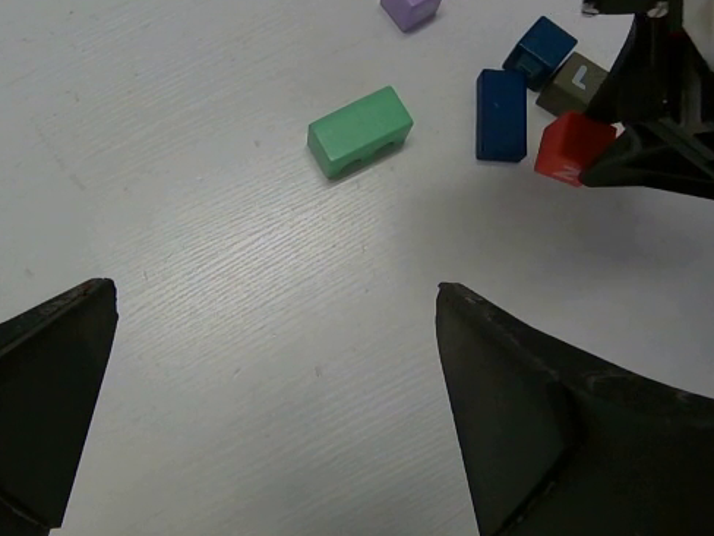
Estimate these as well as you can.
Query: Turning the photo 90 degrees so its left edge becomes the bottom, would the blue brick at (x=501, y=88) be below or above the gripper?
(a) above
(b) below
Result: (a)
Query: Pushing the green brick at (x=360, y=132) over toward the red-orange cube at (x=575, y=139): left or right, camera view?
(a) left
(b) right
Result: (b)
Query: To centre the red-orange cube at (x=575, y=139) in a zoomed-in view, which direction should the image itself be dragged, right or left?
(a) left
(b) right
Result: (a)
